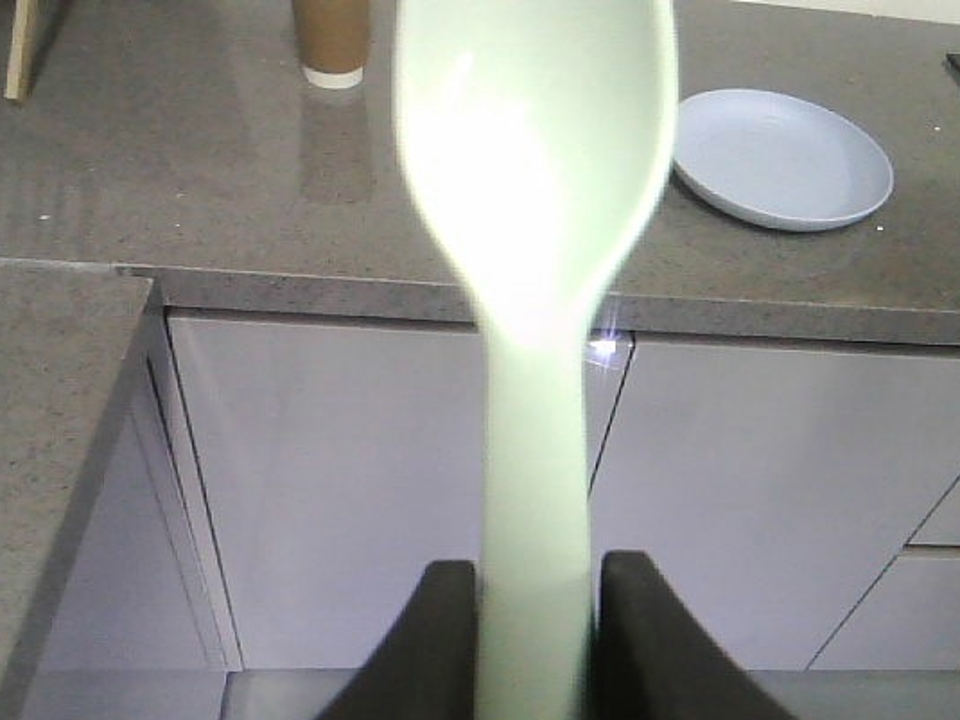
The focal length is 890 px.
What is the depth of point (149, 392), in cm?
78.9
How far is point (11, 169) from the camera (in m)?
0.754
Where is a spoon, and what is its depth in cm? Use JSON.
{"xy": [535, 106], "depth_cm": 14.7}
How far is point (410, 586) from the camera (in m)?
1.052
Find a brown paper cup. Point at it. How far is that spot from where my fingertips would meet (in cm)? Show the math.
Where the fingertips would meet: pixel (535, 616), depth ≈ 12.0 cm
Brown paper cup: pixel (327, 49), depth ≈ 87.1 cm
Forward = object depth − fingertip depth = 87.1 − 12.0 = 75.1 cm
Right of the fingertips ≈ -20.0 cm
Down from the fingertips ≈ -36.5 cm
Total distance = √(forward² + right² + down²) = √(75.1² + (-20.0)² + (-36.5)²) = 85.9 cm
